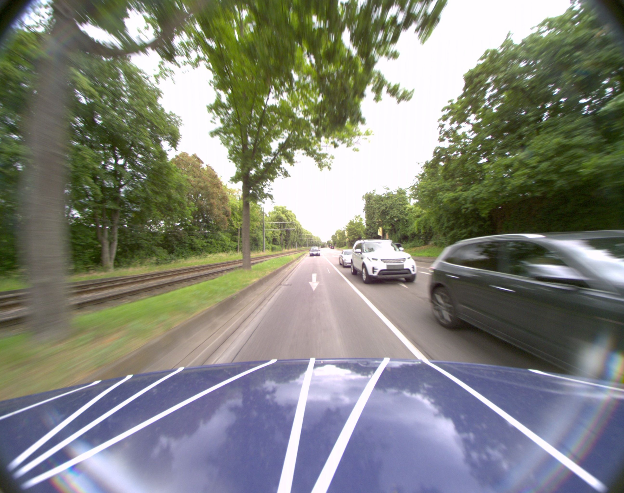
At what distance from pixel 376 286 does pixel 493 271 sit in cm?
567

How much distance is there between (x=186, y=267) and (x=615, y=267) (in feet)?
73.6

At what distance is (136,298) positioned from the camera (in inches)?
323

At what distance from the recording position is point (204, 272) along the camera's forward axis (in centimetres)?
1686

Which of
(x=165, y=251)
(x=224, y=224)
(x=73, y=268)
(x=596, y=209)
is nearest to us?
(x=596, y=209)

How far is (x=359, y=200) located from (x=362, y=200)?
0.59m

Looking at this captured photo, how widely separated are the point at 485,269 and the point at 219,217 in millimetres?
28214

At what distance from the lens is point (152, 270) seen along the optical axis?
16949mm

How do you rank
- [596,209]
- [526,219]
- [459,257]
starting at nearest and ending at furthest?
1. [459,257]
2. [596,209]
3. [526,219]

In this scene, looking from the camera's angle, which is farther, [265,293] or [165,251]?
[165,251]

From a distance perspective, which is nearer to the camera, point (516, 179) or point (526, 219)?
point (516, 179)

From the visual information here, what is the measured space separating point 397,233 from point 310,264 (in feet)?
78.0

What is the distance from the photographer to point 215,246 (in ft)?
101

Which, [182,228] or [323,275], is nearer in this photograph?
[323,275]

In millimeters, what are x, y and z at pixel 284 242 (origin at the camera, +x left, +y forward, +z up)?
(9537, 72357, 2066)

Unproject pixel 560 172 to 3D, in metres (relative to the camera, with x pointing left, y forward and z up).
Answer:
(-11.15, 9.87, 3.44)

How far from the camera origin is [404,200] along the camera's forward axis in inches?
1544

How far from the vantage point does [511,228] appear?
56.7 feet

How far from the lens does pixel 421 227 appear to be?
3183 cm

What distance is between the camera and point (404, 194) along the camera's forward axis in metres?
39.7

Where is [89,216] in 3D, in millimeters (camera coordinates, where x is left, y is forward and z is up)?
(16224, 15926, 2358)

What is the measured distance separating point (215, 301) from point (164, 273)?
1349 centimetres

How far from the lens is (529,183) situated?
10349 millimetres
